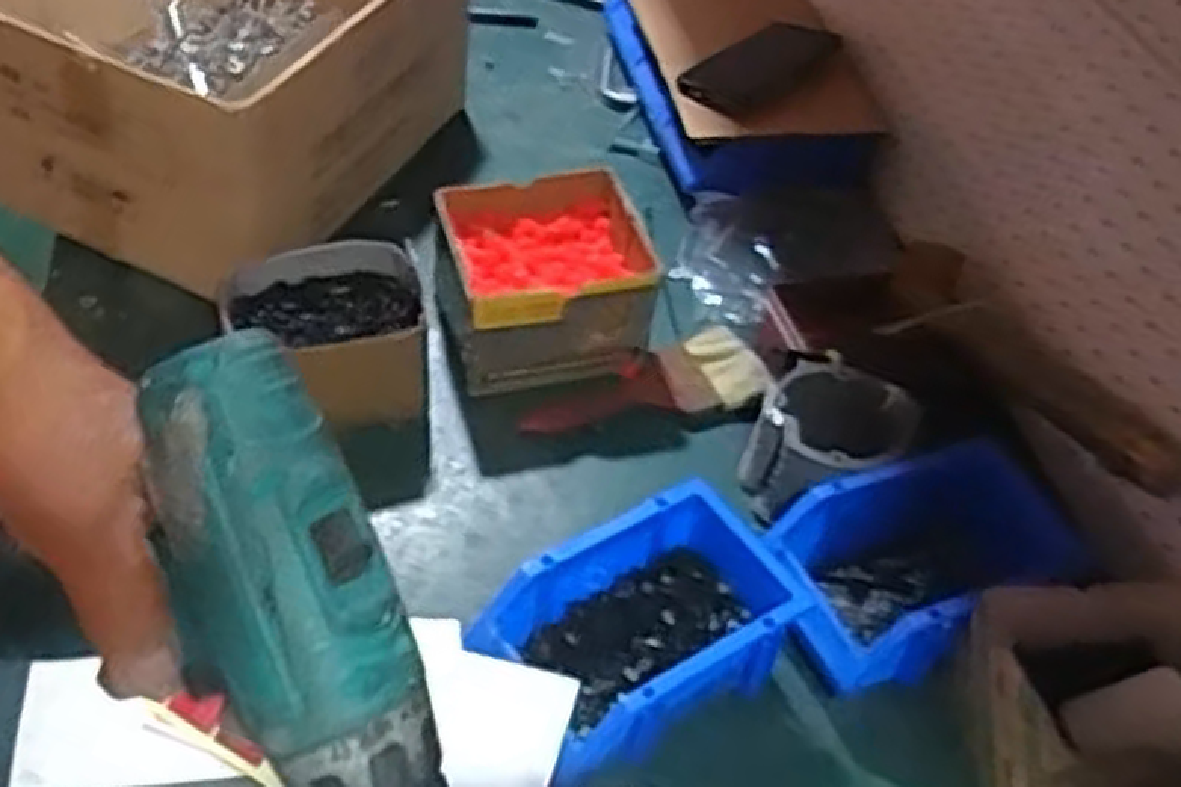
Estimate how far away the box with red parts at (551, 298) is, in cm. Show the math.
Endpoints: (438, 278), (663, 278)
Actual span ≈ 17.9 cm
Apparent span = 663 - 438 = 225 px
Focal length ≈ 1210 px
Distance = focal length · actual span / apparent span = 1210 · 17.9 / 225 = 96.3 cm
